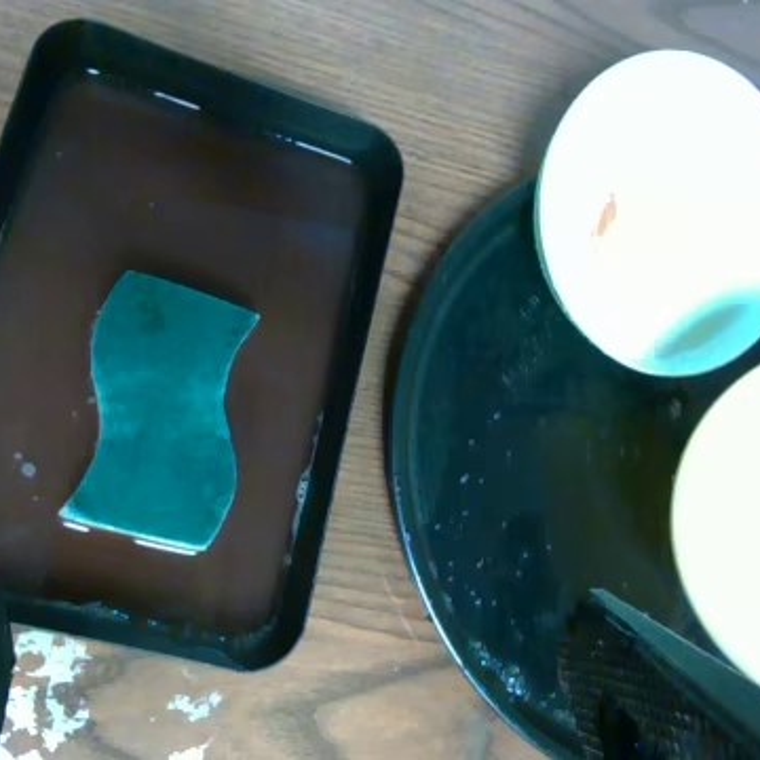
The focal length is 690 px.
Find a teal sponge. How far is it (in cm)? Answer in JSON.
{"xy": [161, 412], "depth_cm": 32.2}
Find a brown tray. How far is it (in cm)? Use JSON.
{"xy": [30, 317], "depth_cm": 32.4}
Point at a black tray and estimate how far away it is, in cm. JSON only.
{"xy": [473, 486], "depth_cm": 36.8}
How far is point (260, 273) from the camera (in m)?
0.36
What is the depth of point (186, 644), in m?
0.32
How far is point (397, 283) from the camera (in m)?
0.38
